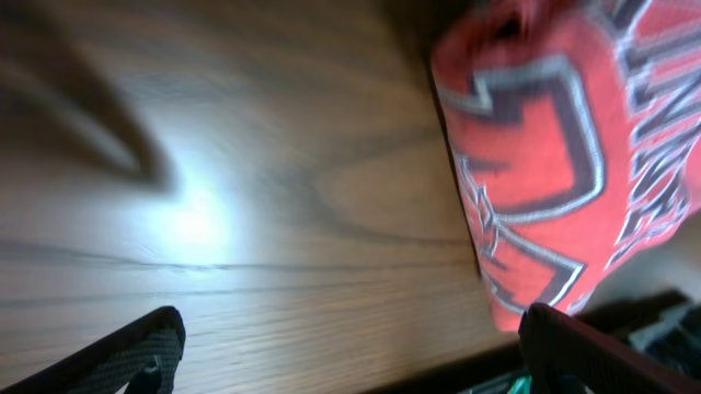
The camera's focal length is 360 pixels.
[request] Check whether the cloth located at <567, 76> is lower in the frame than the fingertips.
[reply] no
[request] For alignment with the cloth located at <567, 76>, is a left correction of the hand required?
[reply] no
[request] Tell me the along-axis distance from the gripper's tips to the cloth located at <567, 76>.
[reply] 36 mm
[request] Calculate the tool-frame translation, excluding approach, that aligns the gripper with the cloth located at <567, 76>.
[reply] right by 62 mm and up by 59 mm
